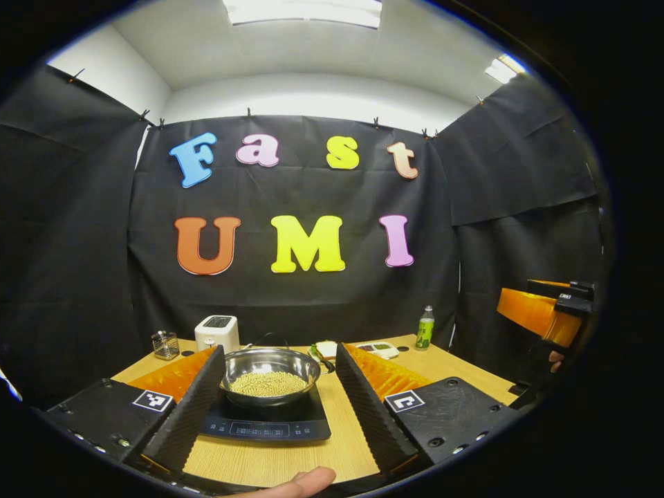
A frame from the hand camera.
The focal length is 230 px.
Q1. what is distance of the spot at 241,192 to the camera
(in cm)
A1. 97 centimeters.

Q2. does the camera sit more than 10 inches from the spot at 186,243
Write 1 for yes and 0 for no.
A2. 1

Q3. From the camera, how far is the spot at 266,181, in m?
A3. The spot at 266,181 sits about 1.02 meters away.

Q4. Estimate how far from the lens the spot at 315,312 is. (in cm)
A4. Approximately 96 centimeters.

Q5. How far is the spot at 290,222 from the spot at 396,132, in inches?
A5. I'd say 40 inches.

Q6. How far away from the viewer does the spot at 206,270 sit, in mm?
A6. 848 millimeters from the camera.

